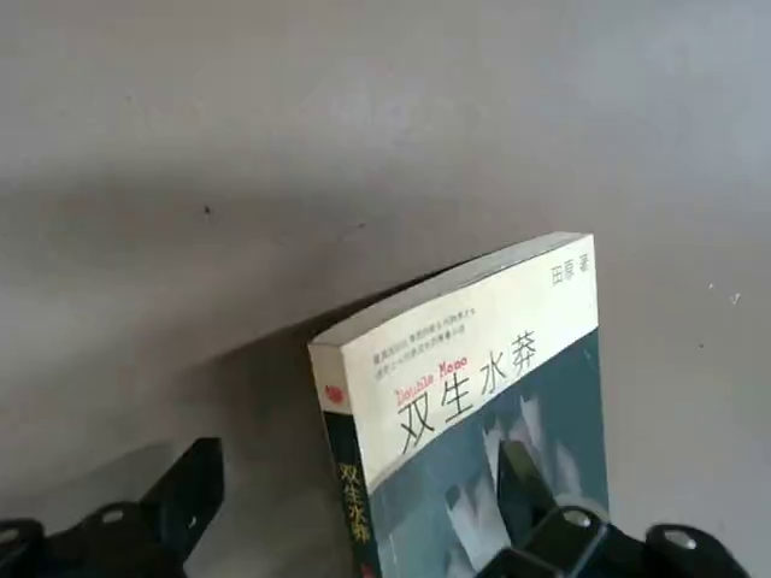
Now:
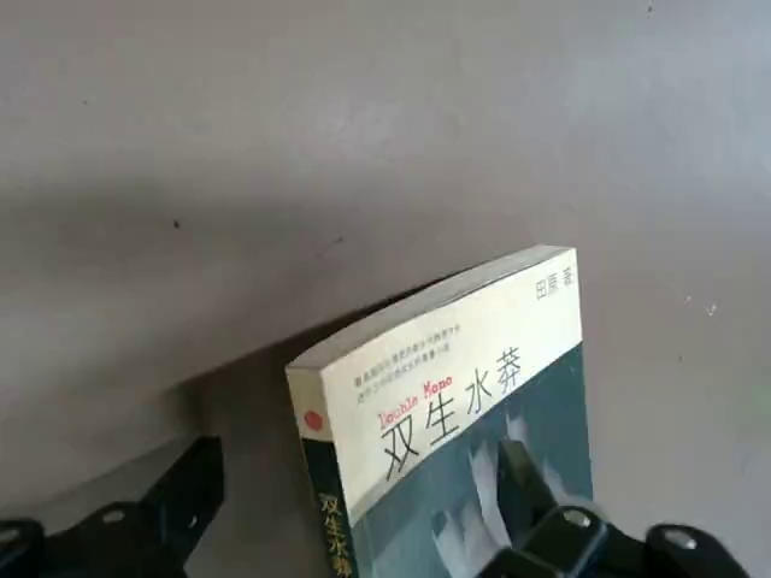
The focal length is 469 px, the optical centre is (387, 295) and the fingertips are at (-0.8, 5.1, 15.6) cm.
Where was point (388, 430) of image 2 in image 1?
[405, 406]
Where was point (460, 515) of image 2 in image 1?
[473, 490]
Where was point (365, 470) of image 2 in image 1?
[383, 443]
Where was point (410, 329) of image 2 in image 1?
[427, 310]
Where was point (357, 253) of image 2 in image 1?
[376, 239]
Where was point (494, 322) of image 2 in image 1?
[509, 305]
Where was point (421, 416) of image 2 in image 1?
[436, 394]
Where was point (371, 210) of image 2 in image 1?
[391, 197]
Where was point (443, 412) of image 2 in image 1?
[458, 391]
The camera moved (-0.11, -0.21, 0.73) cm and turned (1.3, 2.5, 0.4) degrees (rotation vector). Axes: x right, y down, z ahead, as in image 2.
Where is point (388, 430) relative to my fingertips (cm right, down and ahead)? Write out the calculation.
Same point in image 1: (405, 406)
Lens distortion: small
With the camera's turn undone = (405, 406) rotated by (-1.3, -2.5, -0.4) degrees = (385, 417)
Disparity in y = 417 - 430 = -13 px
Pixels from centre = 417 - 295 = 122 px
Depth = (focal length * move down - pixels from centre * move ahead) / disparity = (469 * (-0.21) - 122 * 0.73) / (-13) = (-98.49 - 89.06) / (-13) = -187.55 / (-13) = 14.4 cm
Right of the camera = (x - centre x) * depth / focal length = (388 - 387) * 14.4 / 469 = 0.0 cm
Down from the camera = (y - centre y) * depth / focal length = (430 - 295) * 14.4 / 469 = 4.1 cm
Offset = (right, down, depth) - fingertips = (0.0, 4.1, 14.4) - (-0.8, 5.1, 15.6) = (0.8, -1.0, -1.2) cm
If I closed now, would that point be between the fingertips? maybe
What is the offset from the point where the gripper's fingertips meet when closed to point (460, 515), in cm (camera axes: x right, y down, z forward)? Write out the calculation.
Same point in image 1: (473, 490)
Lens distortion: small
With the camera's turn undone = (473, 490) rotated by (-1.3, -2.5, -0.4) degrees = (454, 501)
Disparity in y = 501 - 515 = -14 px
Pixels from centre = 501 - 295 = 206 px
Depth = (focal length * move down - pixels from centre * move ahead) / disparity = (469 * (-0.21) - 206 * 0.73) / (-14) = (-98.49 - 150.38) / (-14) = -248.87 / (-14) = 17.8 cm
Right of the camera = (x - centre x) * depth / focal length = (460 - 387) * 17.8 / 469 = 2.8 cm
Down from the camera = (y - centre y) * depth / focal length = (515 - 295) * 17.8 / 469 = 8.3 cm
Offset = (right, down, depth) - fingertips = (2.8, 8.3, 17.8) - (-0.8, 5.1, 15.6) = (3.6, 3.2, 2.2) cm
If I closed now, would that point be between the fingertips? no
